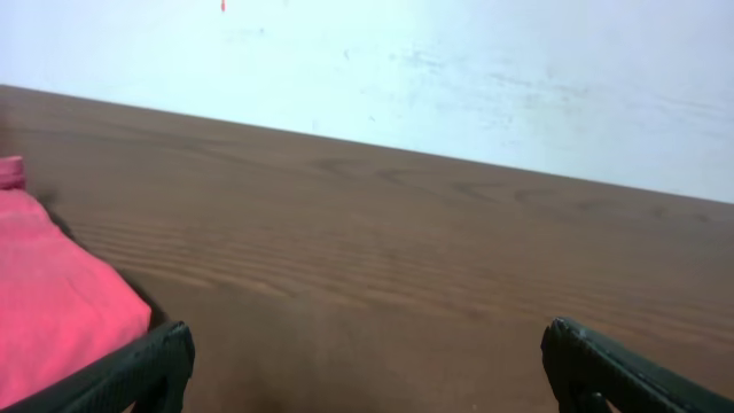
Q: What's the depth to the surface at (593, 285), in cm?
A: approx. 41.3 centimetres
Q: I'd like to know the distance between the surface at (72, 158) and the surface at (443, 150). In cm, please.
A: approx. 51.3 centimetres
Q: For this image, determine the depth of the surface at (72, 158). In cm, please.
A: approx. 43.4 centimetres
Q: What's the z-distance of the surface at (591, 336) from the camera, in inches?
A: approx. 3.1 inches
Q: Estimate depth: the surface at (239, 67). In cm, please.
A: approx. 55.7 centimetres
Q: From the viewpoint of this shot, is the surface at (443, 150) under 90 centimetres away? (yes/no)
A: yes
